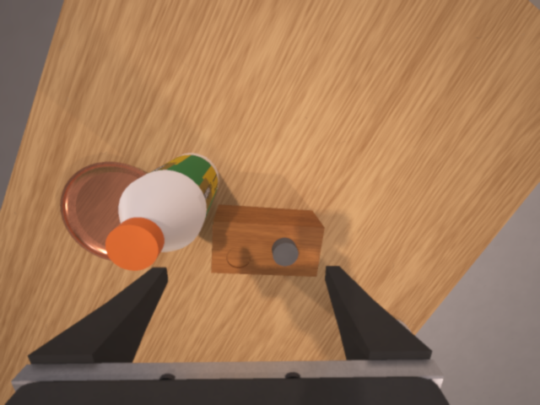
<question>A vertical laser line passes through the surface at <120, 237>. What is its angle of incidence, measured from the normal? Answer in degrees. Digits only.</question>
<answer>0</answer>
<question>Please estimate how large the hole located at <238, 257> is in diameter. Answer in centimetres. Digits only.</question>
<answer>3</answer>
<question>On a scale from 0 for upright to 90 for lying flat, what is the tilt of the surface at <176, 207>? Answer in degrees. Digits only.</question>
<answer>27</answer>
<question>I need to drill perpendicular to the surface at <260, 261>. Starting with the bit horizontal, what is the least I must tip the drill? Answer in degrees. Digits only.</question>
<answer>90</answer>
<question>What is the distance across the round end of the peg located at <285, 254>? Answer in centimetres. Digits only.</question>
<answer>3</answer>
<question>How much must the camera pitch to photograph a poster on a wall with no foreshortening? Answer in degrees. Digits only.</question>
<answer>72</answer>
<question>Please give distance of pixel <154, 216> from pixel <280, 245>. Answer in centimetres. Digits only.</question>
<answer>15</answer>
